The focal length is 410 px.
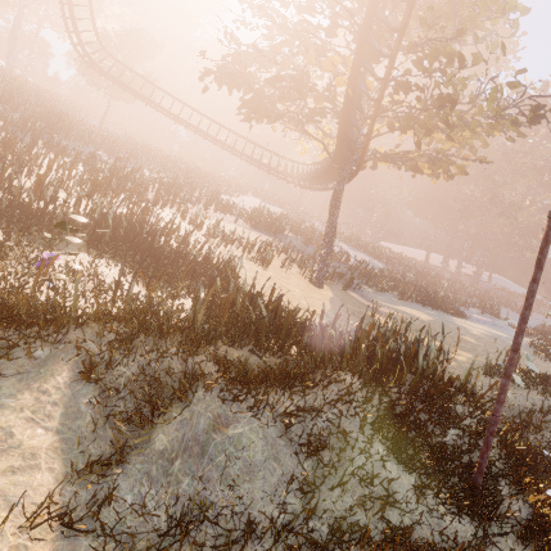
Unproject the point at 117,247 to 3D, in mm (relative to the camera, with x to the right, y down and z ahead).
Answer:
(-5002, -1000, 13732)

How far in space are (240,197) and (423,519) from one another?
40864 millimetres

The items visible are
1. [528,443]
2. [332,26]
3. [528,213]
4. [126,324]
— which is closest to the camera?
[126,324]

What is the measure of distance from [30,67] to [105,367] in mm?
63044

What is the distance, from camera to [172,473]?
21.0 feet

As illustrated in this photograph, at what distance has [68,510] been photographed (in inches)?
224

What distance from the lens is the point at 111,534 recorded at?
18.7 ft

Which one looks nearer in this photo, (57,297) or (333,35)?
(57,297)

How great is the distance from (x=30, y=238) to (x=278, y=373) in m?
8.54

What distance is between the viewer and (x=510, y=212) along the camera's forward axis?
5074 centimetres

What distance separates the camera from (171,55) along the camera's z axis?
68266mm

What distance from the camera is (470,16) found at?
16.8 m

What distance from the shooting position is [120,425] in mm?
7006

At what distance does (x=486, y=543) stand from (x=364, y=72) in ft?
52.2

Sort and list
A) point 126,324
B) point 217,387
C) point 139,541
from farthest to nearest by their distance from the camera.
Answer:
point 126,324
point 217,387
point 139,541

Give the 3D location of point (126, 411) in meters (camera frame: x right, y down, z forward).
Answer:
(-2.27, 2.06, 6.90)

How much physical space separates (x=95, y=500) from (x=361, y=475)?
394 cm

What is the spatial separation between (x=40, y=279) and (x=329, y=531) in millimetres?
8602

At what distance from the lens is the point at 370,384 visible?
29.4ft

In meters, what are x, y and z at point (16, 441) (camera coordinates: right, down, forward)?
(-3.36, 2.12, 6.01)

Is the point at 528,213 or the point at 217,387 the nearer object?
the point at 217,387

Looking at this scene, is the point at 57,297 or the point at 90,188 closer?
the point at 57,297

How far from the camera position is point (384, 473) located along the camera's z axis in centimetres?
731
